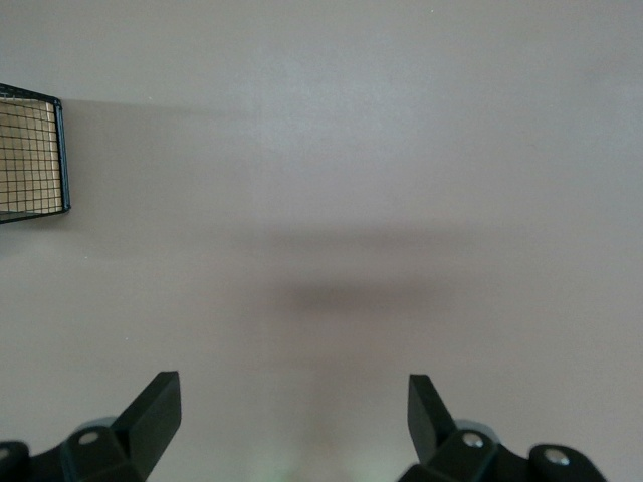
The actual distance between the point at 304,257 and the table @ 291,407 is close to 25 centimeters.
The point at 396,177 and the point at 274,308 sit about 26 centimeters from each other.
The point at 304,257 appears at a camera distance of 56 centimeters.
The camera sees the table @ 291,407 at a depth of 61 centimeters.
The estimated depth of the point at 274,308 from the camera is 58 centimeters.
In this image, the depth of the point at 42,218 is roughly 57 centimeters.
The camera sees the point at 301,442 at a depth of 63 centimeters.
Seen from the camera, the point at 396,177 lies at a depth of 54 centimeters.
